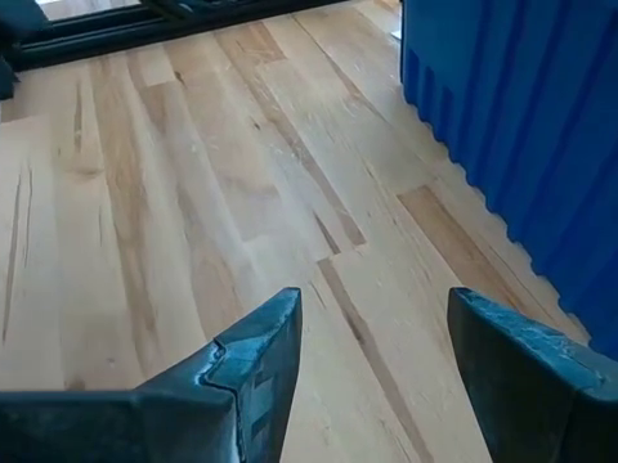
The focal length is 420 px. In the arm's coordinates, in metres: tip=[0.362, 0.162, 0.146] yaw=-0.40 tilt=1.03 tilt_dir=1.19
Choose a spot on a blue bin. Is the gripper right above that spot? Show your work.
Blue bin: at (572, 94)
Spot straight below the gripper: (365, 440)
Offset right in the image ≈ 0.105 m
Offset up in the image ≈ 0.129 m
Image right, in the arm's axes = (cos(yaw), sin(yaw)) = (cos(-0.40), sin(-0.40)) = (0.921, -0.389)
Image up, in the arm's axes = (-sin(yaw), cos(yaw)) = (0.389, 0.921)
Move = offset right * image right + offset up * image up = 0.105 * (0.921, -0.389) + 0.129 * (0.389, 0.921) = (0.147, 0.078) m
Target = tip + move = (0.362, 0.162) + (0.147, 0.078) = (0.509, 0.240) m
Length of the move = sqrt(0.147^2 + 0.078^2) = 0.166 m
Lined up (within 0.02 m)? 0.166 >= 0.02, so no
